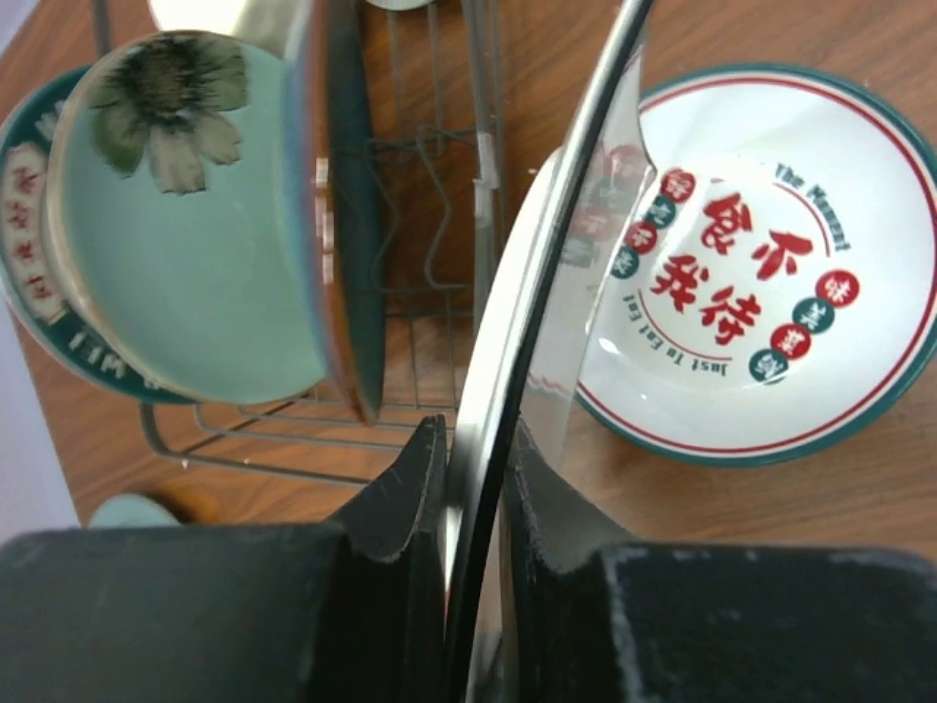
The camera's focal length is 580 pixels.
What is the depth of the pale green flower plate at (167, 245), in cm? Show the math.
Physical size ≈ 17.3 cm
Edge pixels: (147, 37), (196, 398)
Apparent size = √((196 − 147)² + (398 − 37)²) = 364 px
Depth = focal length × physical size ÷ apparent size = 580 × 17.3 ÷ 364 = 27.6 cm
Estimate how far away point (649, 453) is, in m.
0.34
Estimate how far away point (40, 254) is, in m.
0.29
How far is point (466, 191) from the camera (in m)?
0.37
